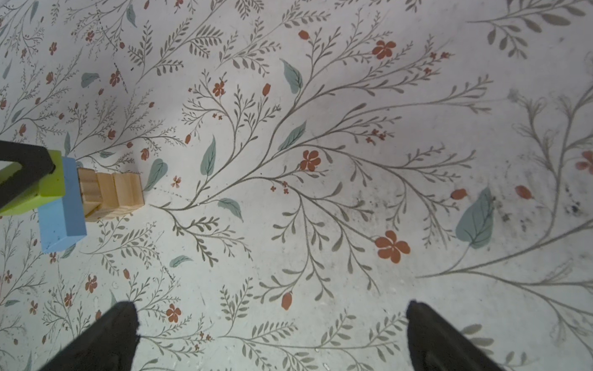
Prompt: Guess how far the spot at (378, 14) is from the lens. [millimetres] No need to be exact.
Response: 202

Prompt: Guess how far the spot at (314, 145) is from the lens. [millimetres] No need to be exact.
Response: 209

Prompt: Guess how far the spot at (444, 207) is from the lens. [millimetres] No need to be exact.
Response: 180

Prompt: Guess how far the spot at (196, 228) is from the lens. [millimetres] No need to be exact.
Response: 235

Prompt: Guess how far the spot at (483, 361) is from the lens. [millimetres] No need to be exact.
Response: 76

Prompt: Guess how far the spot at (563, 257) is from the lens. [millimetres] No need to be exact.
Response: 162

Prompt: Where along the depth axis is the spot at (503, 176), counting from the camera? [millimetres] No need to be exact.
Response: 172

